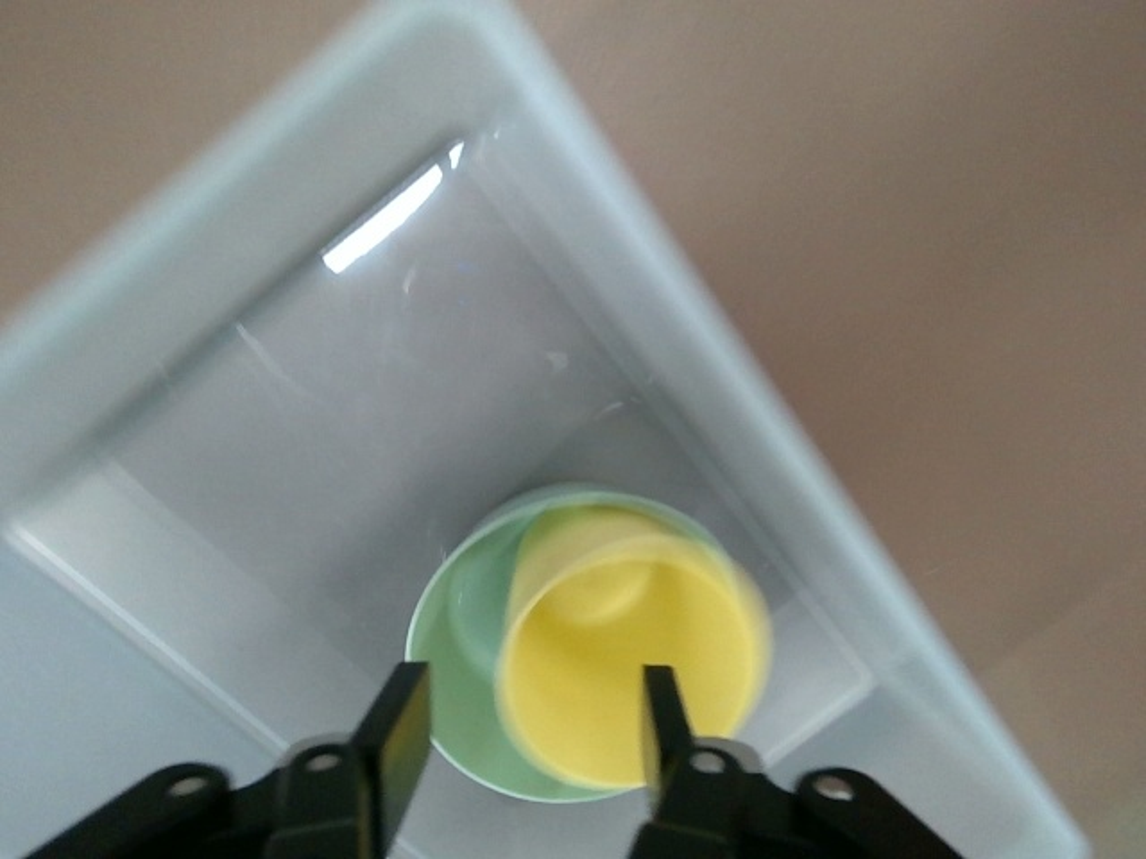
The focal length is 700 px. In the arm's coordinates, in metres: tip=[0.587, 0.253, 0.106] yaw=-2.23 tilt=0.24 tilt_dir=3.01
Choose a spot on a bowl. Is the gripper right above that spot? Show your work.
Bowl: at (470, 609)
Where the gripper would land: (521, 568)
Offset right in the image ≈ -0.020 m
Offset up in the image ≈ -0.037 m
Image right, in the arm's axes = (cos(yaw), sin(yaw)) = (cos(-2.23), sin(-2.23)) = (-0.612, -0.790)
Image up, in the arm's axes = (-sin(yaw), cos(yaw)) = (0.790, -0.612)
Move = offset right × image right + offset up × image up = -0.020 × (-0.612, -0.790) + (-0.037) × (0.790, -0.612) = (-0.017, 0.038) m
Goal = tip + move = (0.587, 0.253) + (-0.017, 0.038) = (0.570, 0.291) m
Length of the move = √((-0.017)² + 0.038²) = 0.042 m
Lined up (within 0.02 m)? 0.042 ≥ 0.02, so no
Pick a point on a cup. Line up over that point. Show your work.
Cup: at (627, 666)
Where the gripper would land: (521, 568)
Offset right in the image ≈ 0.034 m
Offset up in the image ≈ -0.036 m
Image right, in the arm's axes = (cos(yaw), sin(yaw)) = (cos(-2.23), sin(-2.23)) = (-0.612, -0.790)
Image up, in the arm's axes = (-sin(yaw), cos(yaw)) = (0.790, -0.612)
Move = offset right × image right + offset up × image up = 0.034 × (-0.612, -0.790) + (-0.036) × (0.790, -0.612) = (-0.049, -0.005) m
Goal = tip + move = (0.587, 0.253) + (-0.049, -0.005) = (0.538, 0.248) m
Length of the move = √((-0.049)² + (-0.005)²) = 0.049 m
Lined up before moving (within 0.02 m)? 0.049 ≥ 0.02, so no
